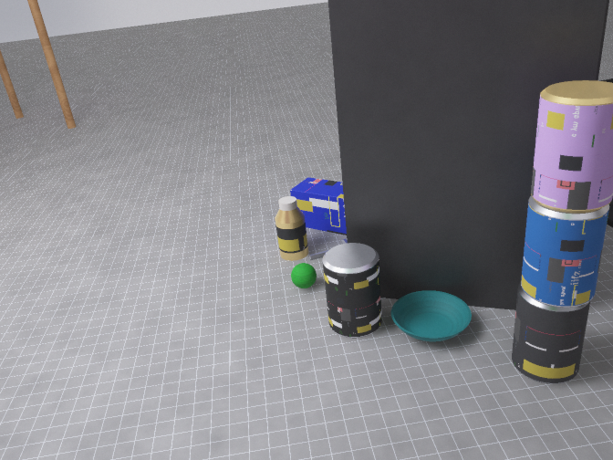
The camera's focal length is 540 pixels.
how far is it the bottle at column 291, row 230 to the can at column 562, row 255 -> 459 millimeters.
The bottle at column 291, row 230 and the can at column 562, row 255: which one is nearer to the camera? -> The can.
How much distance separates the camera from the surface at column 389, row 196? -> 726 millimeters.
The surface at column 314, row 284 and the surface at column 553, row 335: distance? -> 372 millimeters.
